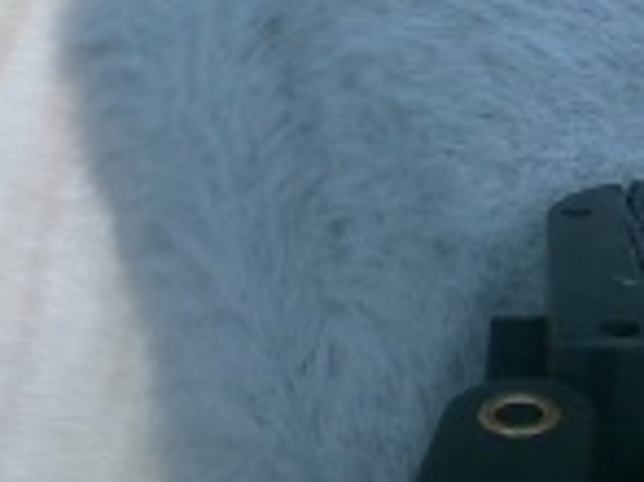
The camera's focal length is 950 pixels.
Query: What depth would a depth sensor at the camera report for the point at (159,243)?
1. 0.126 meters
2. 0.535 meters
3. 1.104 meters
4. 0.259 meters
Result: 1.
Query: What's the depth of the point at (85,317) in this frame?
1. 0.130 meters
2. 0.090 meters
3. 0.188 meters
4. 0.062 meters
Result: 1.
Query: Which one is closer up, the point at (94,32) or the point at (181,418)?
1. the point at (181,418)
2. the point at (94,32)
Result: 1.
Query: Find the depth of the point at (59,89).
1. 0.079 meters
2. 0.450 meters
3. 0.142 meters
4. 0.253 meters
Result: 3.
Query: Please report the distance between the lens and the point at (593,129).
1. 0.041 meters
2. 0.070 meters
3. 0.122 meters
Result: 3.
